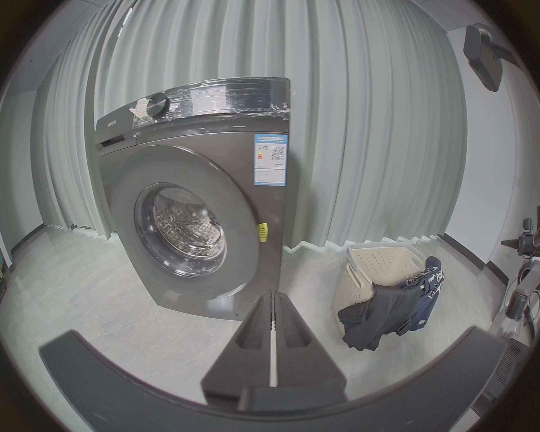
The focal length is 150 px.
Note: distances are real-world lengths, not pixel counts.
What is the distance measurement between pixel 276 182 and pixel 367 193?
95.9 centimetres

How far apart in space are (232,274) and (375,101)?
4.239 feet

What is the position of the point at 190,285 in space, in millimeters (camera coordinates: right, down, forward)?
(-264, 232, 426)

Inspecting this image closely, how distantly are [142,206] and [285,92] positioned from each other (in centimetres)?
47.1

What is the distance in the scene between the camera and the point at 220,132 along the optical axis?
271mm

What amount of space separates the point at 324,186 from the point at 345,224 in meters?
0.340

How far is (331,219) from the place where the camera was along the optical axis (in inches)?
42.23

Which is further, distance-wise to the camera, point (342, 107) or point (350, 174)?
point (350, 174)

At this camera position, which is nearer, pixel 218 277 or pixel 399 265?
pixel 218 277

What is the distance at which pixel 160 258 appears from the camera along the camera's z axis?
0.418 meters

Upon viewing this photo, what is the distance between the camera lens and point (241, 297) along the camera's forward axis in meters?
0.480

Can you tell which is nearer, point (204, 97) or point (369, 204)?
point (204, 97)

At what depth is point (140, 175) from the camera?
0.285 m

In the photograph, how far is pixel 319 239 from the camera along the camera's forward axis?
1063 millimetres

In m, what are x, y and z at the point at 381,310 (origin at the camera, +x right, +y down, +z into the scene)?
(0.326, 0.278, 0.316)

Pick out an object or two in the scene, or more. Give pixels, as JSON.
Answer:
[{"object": "washing machine", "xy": [197, 225]}]

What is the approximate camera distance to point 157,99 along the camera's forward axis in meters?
0.221

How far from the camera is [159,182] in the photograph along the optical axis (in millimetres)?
300
